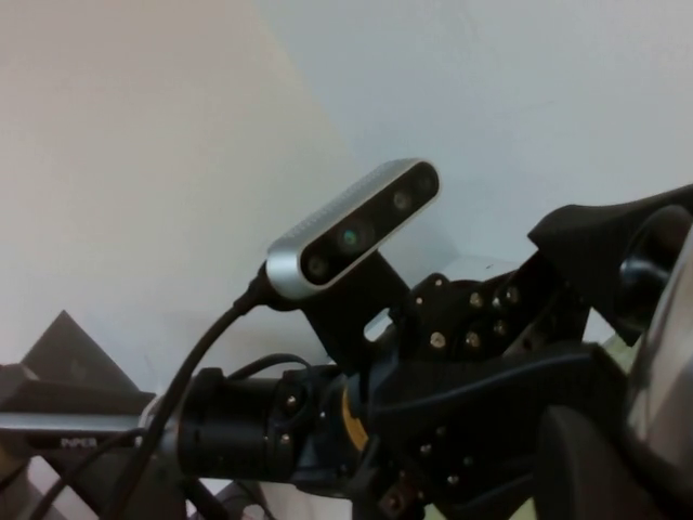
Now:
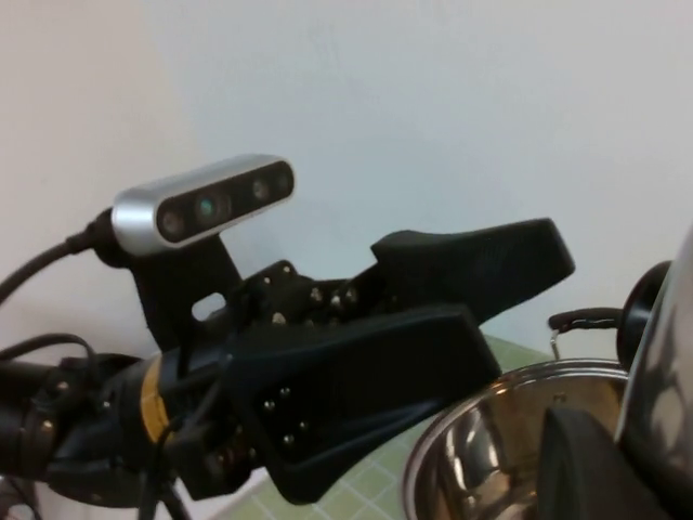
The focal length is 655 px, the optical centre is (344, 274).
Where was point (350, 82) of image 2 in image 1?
[481, 54]
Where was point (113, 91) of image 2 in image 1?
[258, 118]
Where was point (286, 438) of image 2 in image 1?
moved
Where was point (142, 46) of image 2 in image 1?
[276, 69]
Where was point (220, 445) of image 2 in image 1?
moved
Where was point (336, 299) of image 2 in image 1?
moved
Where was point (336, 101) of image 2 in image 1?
[469, 76]
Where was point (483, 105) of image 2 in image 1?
[630, 44]
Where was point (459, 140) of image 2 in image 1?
[610, 86]
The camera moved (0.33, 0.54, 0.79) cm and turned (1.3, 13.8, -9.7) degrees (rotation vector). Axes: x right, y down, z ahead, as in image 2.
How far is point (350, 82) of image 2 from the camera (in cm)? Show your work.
In image 1: (481, 54)
Lens distortion: small
Corrected for the turn = (481, 54) rotated by (-1.3, -13.8, 9.7) degrees = (354, 88)
Disparity in y = 88 − 82 = 6 px, too small to triangulate
Depth ≈ 76.4 cm
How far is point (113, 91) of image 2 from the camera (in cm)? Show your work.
In image 1: (258, 118)
Lens distortion: small
Corrected for the turn = (258, 118) rotated by (-1.3, -13.8, 9.7) degrees = (119, 98)
Disparity in y = 98 − 91 = 7 px, too small to triangulate
Depth ≈ 85.3 cm
